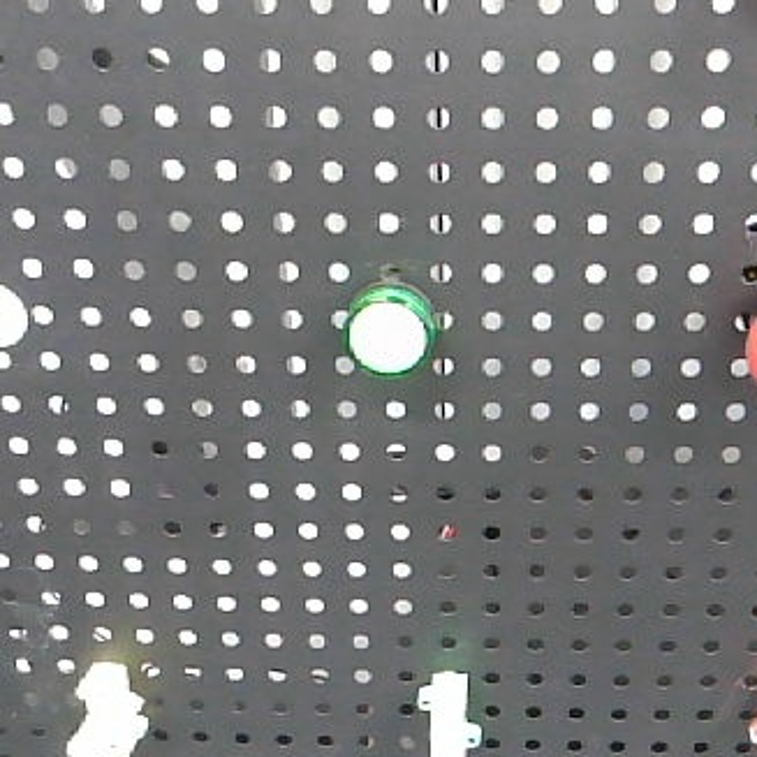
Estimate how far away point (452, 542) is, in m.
0.39
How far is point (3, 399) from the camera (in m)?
0.38
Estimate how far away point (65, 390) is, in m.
0.37
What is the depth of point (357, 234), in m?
0.35
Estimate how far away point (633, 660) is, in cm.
41.3
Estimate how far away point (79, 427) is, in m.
0.38
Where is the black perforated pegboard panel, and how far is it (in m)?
(336, 424), 0.374 m
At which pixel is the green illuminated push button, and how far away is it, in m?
(390, 329), 0.346 m
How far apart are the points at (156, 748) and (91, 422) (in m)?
0.14
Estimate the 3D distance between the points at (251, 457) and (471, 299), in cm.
9.3
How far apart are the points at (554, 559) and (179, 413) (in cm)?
13.6
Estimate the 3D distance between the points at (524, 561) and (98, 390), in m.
0.15
